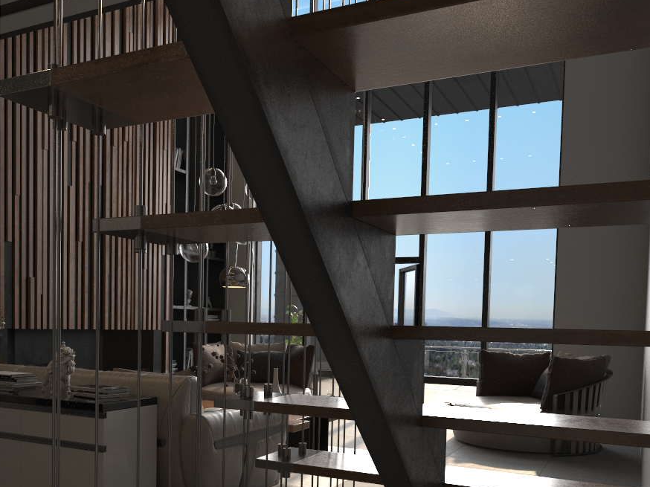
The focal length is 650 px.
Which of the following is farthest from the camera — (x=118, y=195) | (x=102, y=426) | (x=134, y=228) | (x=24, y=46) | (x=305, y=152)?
(x=118, y=195)

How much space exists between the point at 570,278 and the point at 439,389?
2.16 m

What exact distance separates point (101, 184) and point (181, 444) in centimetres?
479

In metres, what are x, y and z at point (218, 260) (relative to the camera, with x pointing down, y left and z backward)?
(0.26, 1.58, -9.72)

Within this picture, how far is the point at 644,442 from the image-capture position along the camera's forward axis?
53.8 inches

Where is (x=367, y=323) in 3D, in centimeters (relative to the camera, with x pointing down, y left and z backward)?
(15, -8, -126)

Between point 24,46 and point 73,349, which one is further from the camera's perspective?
point 73,349

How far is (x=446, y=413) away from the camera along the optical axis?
5.31ft

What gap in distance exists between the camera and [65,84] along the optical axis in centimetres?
121

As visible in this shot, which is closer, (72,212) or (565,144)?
(72,212)

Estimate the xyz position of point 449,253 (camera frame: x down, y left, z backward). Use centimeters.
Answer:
(14, -164, -871)

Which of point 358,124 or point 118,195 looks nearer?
point 118,195

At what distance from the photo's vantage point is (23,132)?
21.5 ft

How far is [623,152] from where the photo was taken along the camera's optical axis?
7.74 meters

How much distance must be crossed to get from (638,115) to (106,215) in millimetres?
6071

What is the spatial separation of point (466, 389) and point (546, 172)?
9.45ft

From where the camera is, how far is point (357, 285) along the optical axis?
3.99ft

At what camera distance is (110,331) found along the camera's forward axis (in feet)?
26.0

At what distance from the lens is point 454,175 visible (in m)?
8.83

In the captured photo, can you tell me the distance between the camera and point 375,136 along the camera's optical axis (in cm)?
938

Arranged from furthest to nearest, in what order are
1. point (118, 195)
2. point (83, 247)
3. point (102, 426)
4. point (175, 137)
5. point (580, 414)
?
point (175, 137) > point (118, 195) > point (83, 247) > point (580, 414) > point (102, 426)

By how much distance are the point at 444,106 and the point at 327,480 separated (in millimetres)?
5960

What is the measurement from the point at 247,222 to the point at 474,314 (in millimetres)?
7530
